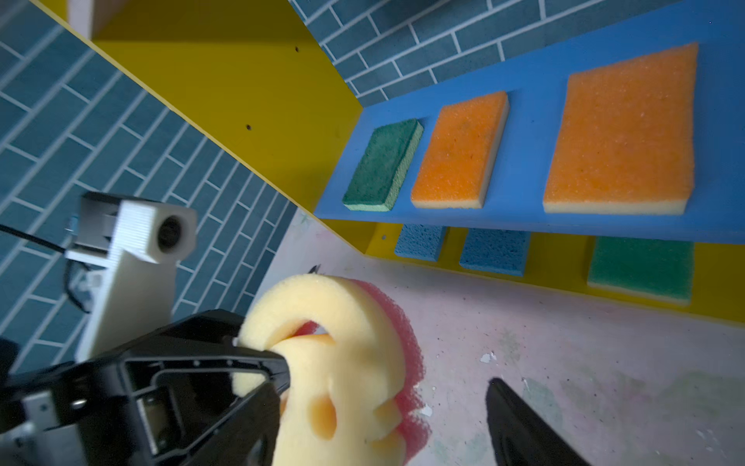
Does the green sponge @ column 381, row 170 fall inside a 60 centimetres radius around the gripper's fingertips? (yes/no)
yes
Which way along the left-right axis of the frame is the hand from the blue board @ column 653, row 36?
left
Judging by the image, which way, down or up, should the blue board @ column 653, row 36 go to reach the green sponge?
down
